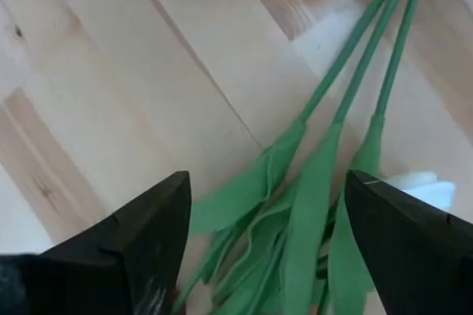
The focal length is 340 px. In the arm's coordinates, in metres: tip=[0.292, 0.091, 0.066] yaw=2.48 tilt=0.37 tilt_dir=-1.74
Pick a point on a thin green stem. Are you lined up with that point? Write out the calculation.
Thin green stem: pixel (411, 10)
Spot straight below the gripper: (282, 160)
Gap right in the picture: about 0.061 m
Gap up in the picture: about 0.073 m
Picture right, in the arm's axes = (cos(yaw), sin(yaw)) = (cos(2.48), sin(2.48)) = (-0.789, 0.614)
Picture up, in the arm's axes = (-sin(yaw), cos(yaw)) = (-0.614, -0.789)
Move = gap right * picture right + gap up * picture up = 0.061 * (-0.789, 0.614) + 0.073 * (-0.614, -0.789) = (-0.093, -0.020) m
Target = tip + move = (0.292, 0.091) + (-0.093, -0.020) = (0.199, 0.071) m
Distance to move = sqrt((-0.093)^2 + (-0.020)^2) = 0.095 m
Lined up (within 0.02 m)? 0.095 >= 0.02, so no
